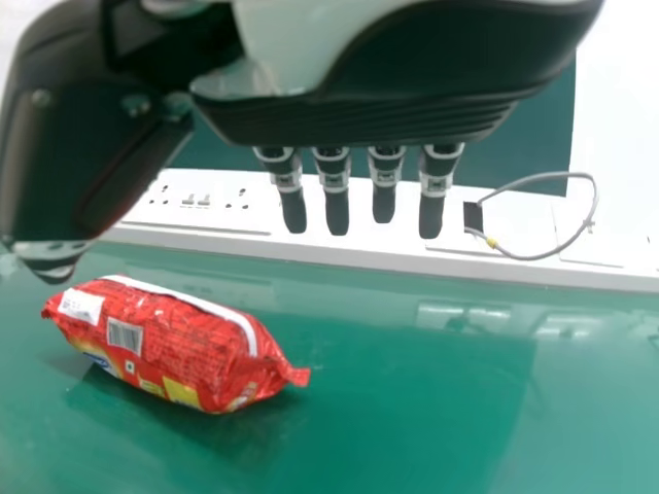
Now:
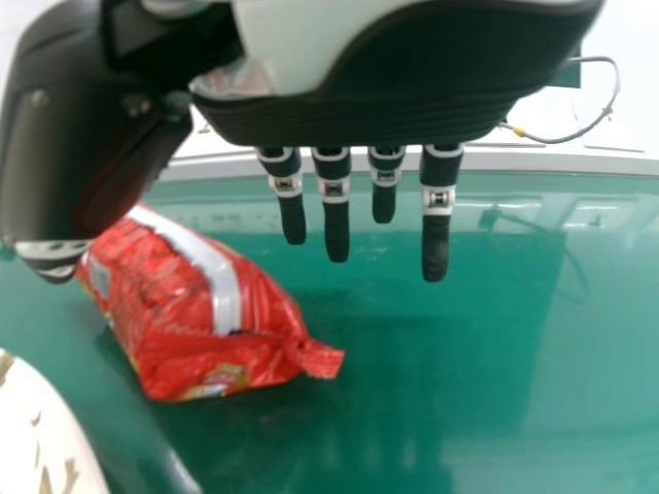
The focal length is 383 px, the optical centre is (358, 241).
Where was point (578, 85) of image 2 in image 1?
[563, 195]
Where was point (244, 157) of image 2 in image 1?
[219, 235]
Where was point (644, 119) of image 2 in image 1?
[627, 232]
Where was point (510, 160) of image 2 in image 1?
[481, 269]
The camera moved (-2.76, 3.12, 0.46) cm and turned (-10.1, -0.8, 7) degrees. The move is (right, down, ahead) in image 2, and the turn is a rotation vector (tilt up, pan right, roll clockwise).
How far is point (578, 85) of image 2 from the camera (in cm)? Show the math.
In image 1: (563, 195)
Lens distortion: too large to triangulate
Depth: about 43.8 cm
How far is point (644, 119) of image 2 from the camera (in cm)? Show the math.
In image 1: (627, 232)
Lens distortion: too large to triangulate
Depth: about 40.2 cm
